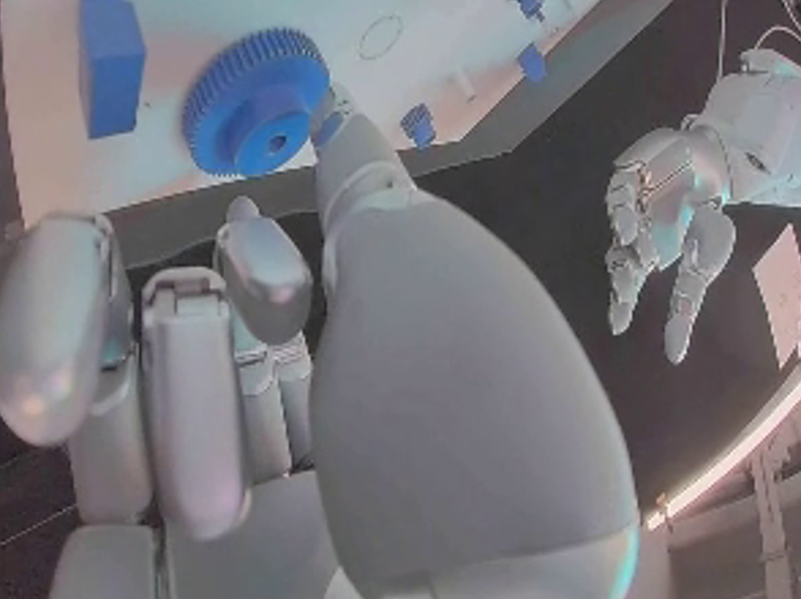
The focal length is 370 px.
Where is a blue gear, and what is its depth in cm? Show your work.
Location: (246, 112)
Edges: (197, 164), (315, 47)
Span in pixels = sqrt((315 - 197)^2 + (164 - 47)^2) = 166 px
True span ≈ 5.7 cm
Depth = focal length * true span / span in pixels = 370 * 5.7 / 166 = 12.7 cm
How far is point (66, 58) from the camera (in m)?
0.08
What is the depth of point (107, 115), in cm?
6.9
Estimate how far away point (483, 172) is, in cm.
97.0
